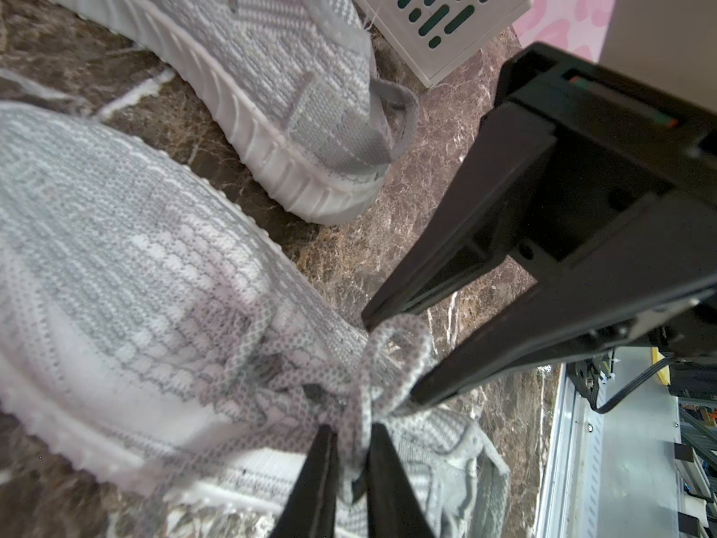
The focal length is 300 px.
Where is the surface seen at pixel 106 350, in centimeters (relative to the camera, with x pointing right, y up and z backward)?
(-7.6, -2.3, -8.9)

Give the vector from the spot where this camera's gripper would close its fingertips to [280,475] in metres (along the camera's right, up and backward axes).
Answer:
(-0.024, -0.015, -0.005)

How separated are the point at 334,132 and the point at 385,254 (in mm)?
101

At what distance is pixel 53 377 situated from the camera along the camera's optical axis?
0.086m

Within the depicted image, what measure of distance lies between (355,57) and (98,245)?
0.101 meters

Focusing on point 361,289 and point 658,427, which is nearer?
point 361,289

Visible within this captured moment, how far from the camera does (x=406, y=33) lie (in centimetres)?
23.2

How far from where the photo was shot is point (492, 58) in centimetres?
36.2

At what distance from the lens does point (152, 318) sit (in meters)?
0.097

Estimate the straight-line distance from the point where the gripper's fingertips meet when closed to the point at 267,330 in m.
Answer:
0.045

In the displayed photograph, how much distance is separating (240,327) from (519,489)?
29.0 centimetres

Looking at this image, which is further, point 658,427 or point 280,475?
point 658,427

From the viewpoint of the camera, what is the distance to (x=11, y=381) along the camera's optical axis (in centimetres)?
8.5

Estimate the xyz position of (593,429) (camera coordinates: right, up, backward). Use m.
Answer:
(0.295, -0.189, -0.384)

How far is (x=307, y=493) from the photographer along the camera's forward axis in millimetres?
66

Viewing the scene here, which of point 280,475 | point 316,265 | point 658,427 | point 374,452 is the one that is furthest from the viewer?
point 658,427

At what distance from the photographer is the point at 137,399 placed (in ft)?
0.301

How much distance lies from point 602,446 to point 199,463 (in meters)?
0.503

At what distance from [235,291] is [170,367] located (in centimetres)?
3.0

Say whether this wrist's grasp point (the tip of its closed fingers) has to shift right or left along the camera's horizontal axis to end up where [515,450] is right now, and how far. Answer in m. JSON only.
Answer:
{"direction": "right", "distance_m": 0.141}

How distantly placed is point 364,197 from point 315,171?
0.096 feet

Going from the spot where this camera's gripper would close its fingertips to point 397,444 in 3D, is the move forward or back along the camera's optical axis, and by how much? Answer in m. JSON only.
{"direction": "forward", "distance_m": 0.025}

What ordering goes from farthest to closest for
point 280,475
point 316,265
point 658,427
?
point 658,427
point 316,265
point 280,475

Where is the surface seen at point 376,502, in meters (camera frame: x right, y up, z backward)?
(0.004, -0.048, -0.066)

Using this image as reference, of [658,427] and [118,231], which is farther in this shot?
[658,427]

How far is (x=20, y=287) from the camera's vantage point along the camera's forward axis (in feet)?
0.271

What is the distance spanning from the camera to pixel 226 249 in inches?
4.19
